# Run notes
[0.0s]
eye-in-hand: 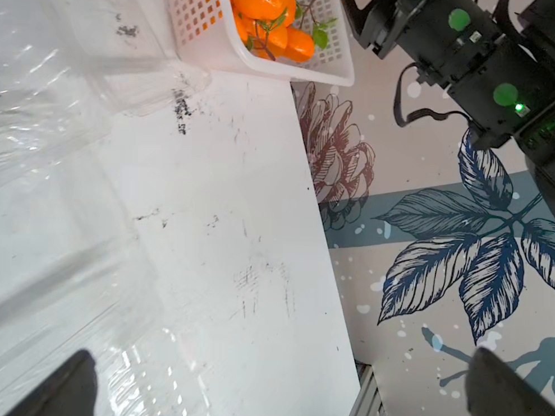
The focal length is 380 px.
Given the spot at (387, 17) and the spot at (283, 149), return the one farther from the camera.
spot at (283, 149)

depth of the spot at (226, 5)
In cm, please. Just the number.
33.0

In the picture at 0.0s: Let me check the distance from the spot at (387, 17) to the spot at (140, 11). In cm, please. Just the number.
26.1

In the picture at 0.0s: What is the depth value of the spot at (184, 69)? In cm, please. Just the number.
42.6

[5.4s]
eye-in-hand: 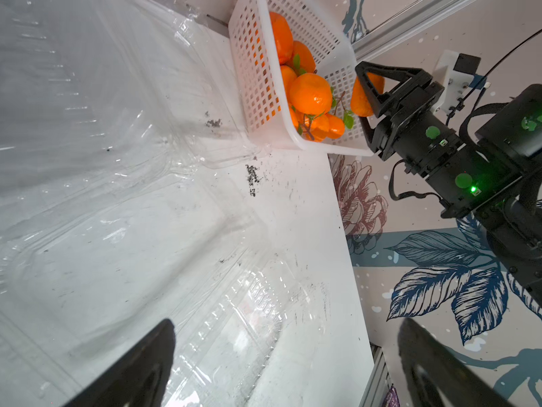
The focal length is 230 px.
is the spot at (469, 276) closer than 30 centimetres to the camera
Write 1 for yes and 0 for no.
0

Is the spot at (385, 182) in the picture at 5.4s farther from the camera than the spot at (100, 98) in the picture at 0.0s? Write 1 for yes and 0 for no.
1

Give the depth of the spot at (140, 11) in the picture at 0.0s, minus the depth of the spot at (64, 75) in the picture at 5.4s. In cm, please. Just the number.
16.6

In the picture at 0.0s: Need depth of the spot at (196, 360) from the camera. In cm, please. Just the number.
39.7

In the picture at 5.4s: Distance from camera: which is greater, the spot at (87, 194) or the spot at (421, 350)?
spot at (87, 194)

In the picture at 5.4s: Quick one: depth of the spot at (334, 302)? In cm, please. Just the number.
48.3

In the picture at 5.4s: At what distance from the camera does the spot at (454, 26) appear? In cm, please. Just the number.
42.7

